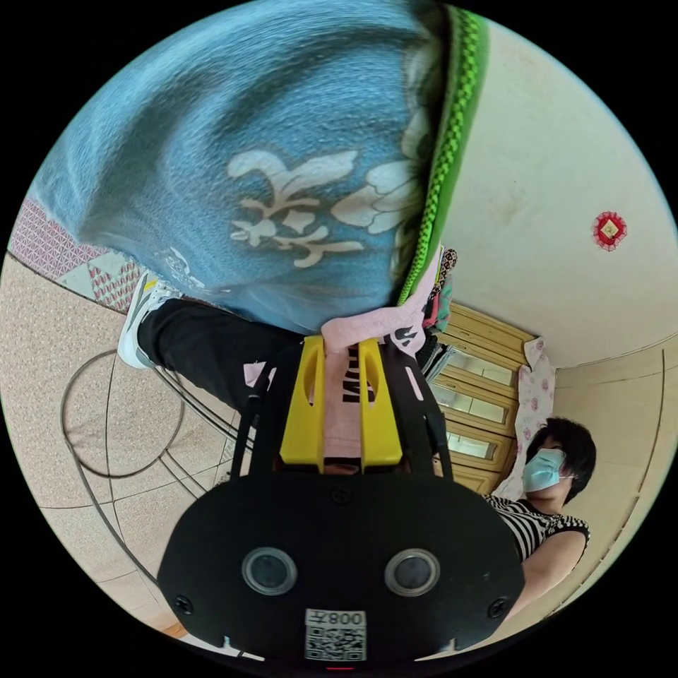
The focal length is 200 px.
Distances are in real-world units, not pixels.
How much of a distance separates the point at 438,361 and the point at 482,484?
1352 mm

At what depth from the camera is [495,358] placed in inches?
58.98

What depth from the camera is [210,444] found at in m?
0.711

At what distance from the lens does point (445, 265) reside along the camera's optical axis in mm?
925

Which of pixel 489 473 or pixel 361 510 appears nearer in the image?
pixel 361 510

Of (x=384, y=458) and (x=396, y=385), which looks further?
(x=396, y=385)

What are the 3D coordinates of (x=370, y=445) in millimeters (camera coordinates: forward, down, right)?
(66, 36, 10)

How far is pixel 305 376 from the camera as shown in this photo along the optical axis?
0.305 ft

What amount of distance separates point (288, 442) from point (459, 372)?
1802 mm

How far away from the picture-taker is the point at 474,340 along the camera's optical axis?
153.7 cm

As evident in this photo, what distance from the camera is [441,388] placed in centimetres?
153.7

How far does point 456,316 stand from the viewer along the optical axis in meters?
1.602

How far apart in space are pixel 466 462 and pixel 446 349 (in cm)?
107.9

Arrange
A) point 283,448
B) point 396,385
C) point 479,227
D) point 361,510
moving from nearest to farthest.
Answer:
point 361,510
point 283,448
point 396,385
point 479,227

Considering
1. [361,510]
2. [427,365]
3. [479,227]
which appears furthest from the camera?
[427,365]

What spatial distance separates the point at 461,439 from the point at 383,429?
6.225ft

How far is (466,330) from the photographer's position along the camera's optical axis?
5.123ft

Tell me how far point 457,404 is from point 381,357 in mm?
1773

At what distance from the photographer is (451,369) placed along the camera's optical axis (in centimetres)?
154.4

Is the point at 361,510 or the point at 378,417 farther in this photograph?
the point at 378,417

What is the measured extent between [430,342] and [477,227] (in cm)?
77.6

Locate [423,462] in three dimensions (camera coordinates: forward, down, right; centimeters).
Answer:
(6.0, 4.1, 2.9)

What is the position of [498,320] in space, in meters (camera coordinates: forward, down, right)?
(1.575, -0.241, 1.512)
